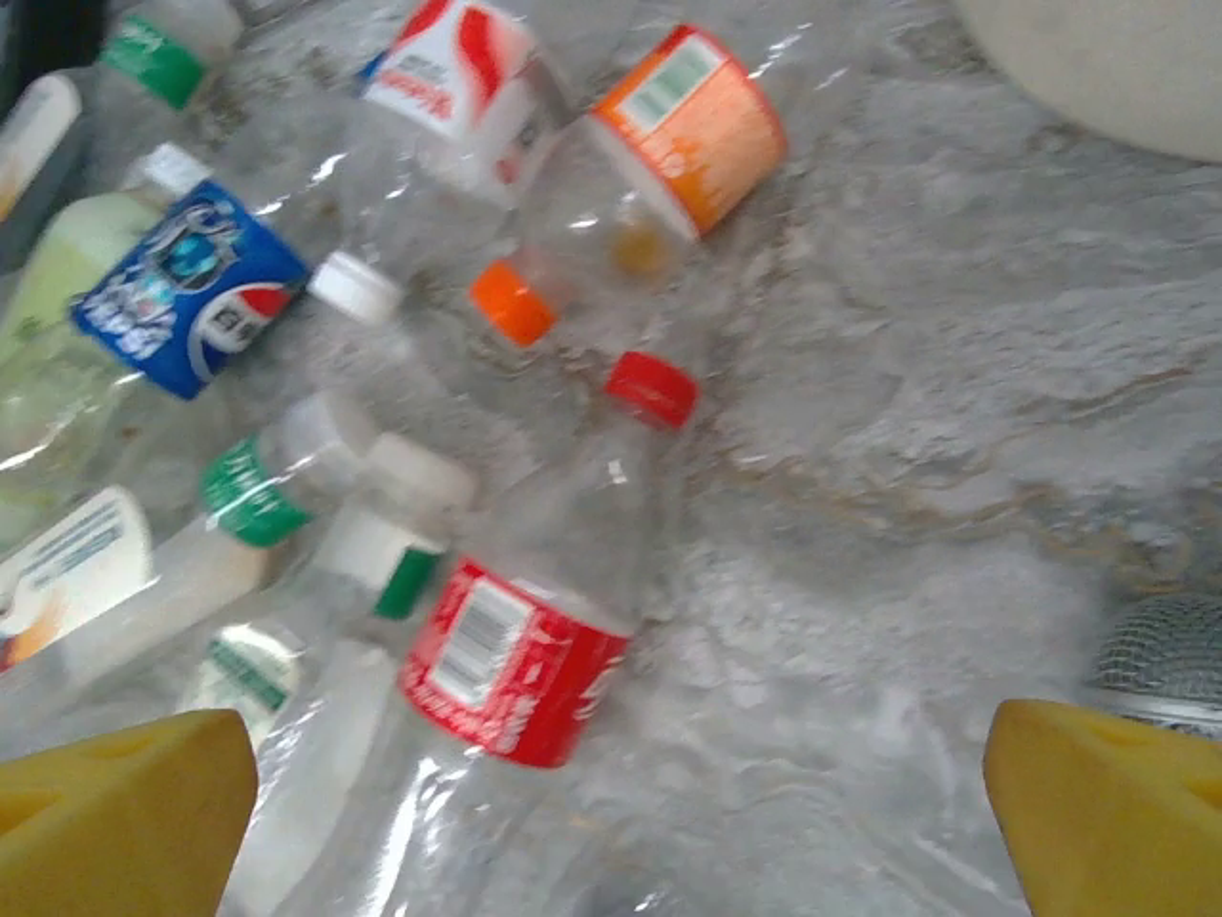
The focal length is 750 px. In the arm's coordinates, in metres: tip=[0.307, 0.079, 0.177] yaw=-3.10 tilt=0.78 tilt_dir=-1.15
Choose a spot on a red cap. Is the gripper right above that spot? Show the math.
Red cap: pixel (653, 388)
Spot straight below the gripper: (794, 691)
Gap right in the picture ≈ -0.031 m
Gap up in the picture ≈ 0.093 m
Picture right, in the arm's axes = (cos(yaw), sin(yaw)) = (cos(-3.10), sin(-3.10)) = (-0.999, -0.042)
Picture up, in the arm's axes = (-sin(yaw), cos(yaw)) = (0.042, -0.999)
Move = gap right × picture right + gap up × picture up = -0.031 × (-0.999, -0.042) + 0.093 × (0.042, -0.999) = (0.035, -0.092) m
Target = tip + move = (0.307, 0.079) + (0.035, -0.092) = (0.342, -0.013) m
Length of the move = √(0.035² + (-0.092)²) = 0.098 m
Lined up (within 0.02 m)? 0.098 ≥ 0.02, so no
